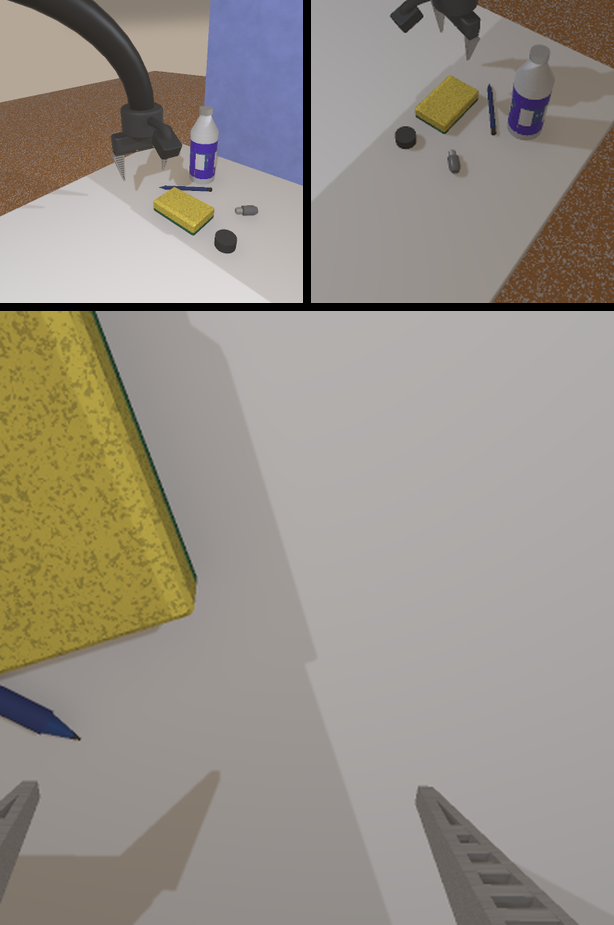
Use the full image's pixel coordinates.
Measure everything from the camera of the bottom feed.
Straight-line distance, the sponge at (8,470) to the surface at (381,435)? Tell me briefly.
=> Just about 108 millimeters.
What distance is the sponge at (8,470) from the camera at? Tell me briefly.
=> The camera is 139 millimeters from the sponge at (8,470).
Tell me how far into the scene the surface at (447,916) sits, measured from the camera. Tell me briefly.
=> Around 275 millimeters.
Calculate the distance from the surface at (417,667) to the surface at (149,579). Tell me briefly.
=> Around 106 millimeters, point to point.
